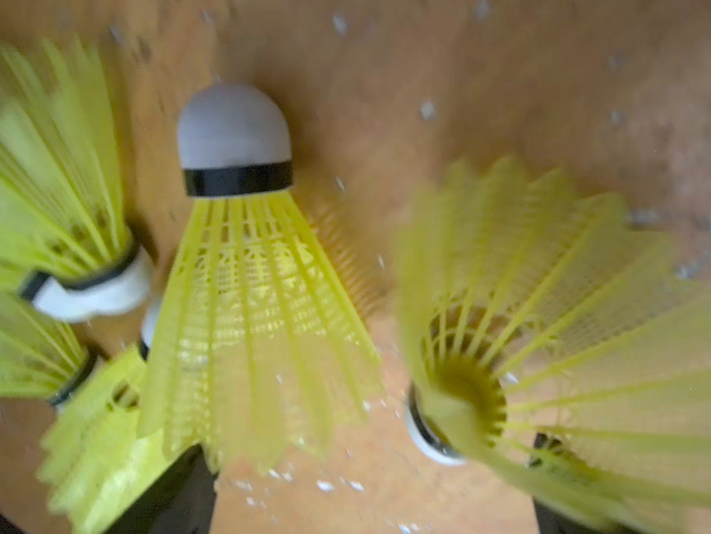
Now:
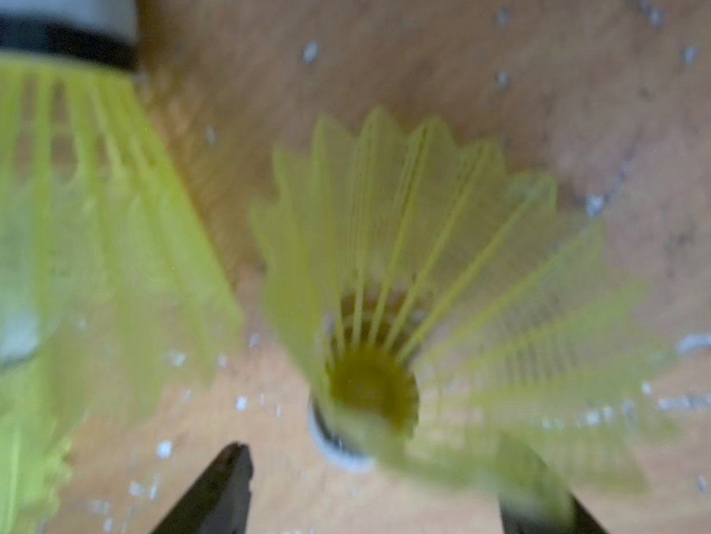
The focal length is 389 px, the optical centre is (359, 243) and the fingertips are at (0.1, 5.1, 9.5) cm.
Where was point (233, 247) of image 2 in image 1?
[358, 276]
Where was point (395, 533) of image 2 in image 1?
[509, 532]
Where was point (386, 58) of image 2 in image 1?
[498, 108]
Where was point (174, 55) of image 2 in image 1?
[313, 125]
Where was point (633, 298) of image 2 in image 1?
out of view
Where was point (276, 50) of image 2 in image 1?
[397, 111]
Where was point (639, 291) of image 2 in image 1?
out of view
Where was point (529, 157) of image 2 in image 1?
[646, 185]
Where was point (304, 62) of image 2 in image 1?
[422, 118]
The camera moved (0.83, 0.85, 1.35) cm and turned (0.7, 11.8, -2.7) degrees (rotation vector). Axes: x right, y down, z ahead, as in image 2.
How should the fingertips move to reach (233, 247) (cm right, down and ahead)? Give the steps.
Same point in image 1: (358, 276)
Lens distortion: small
Without the rotation = (358, 276) rotated by (-0.7, -11.8, 2.7) degrees = (275, 280)
Disparity in x = 275 - 233 = 42 px
Pixels from centre = 275 - 359 = -84 px
Depth = (focal length * move right - pixels from centre * move ahead) / disparity = (389 * 0.83 - (-84) * 1.35) / 42 = (322.87 - (-113.4)) / 42 = 436.27 / 42 = 10.4 cm
Right of the camera = (x - centre x) * depth / focal length = (233 - 359) * 10.4 / 389 = -3.4 cm
Down from the camera = (y - centre y) * depth / focal length = (247 - 243) * 10.4 / 389 = 0.1 cm
Offset = (right, down, depth) - fingertips = (-3.4, 0.1, 10.4) - (0.1, 5.1, 9.5) = (-3.5, -5.0, 0.9) cm
Would closing now pinch that exact spot? no
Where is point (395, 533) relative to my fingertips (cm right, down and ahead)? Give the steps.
Same point in image 1: (509, 532)
Lens distortion: small, but non-square pixels can throw off triangulation
Estimated depth: about 14.3 cm
Right of the camera: about 1.3 cm
Down from the camera: about 9.9 cm
Offset = (right, down, depth) - fingertips = (1.3, 9.9, 14.3) - (0.1, 5.1, 9.5) = (1.2, 4.8, 4.8) cm
Would closing now pinch that exact spot? no
